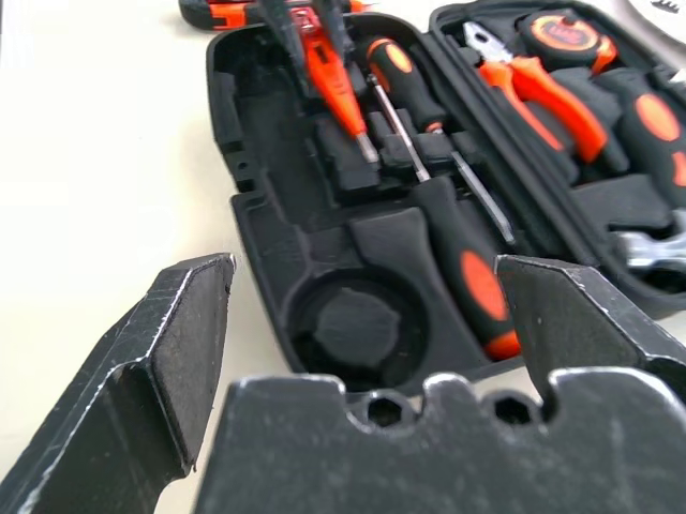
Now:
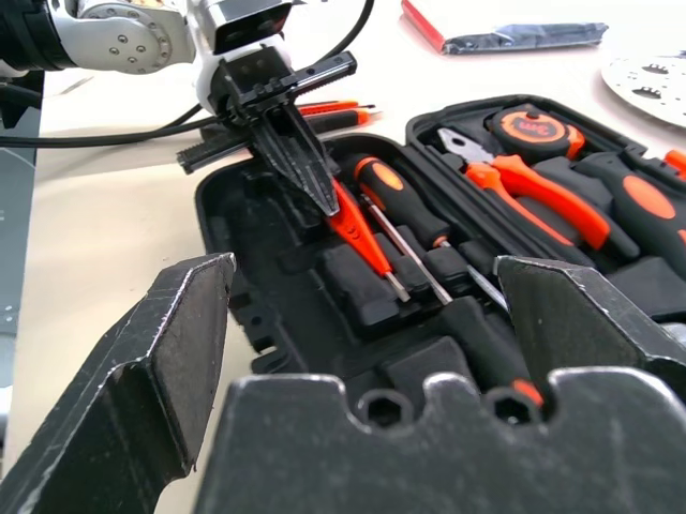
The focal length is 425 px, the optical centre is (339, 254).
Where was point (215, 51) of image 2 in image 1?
out of view
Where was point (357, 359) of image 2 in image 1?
[332, 218]
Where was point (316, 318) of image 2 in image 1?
[302, 180]
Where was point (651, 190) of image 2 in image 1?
[663, 111]
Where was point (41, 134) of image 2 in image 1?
out of view
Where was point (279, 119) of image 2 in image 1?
out of view
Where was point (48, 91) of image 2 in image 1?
out of view
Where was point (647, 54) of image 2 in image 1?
out of view
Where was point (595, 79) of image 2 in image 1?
out of view
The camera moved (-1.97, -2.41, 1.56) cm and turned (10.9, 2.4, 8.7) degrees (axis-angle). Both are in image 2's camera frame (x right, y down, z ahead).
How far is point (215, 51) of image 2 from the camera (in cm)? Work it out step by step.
Same point in image 1: out of view, so can't triangulate
Depth ≈ 22.4 cm
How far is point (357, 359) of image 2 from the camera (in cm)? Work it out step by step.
Same point in image 1: (332, 218)
Lens distortion: small
Corrected for the turn = (332, 218) rotated by (-10.9, -2.4, -8.7) degrees = (315, 302)
Disparity in y = 302 − 359 = -57 px
Pixels from centre = 302 − 254 = 48 px
Depth = (focal length × move down − pixels from centre × move ahead) / disparity = (425 × (-2.41) − 48 × 1.56) / (-57) = (-1024.25 − 74.88) / (-57) = -1099.13 / (-57) = 19.3 cm
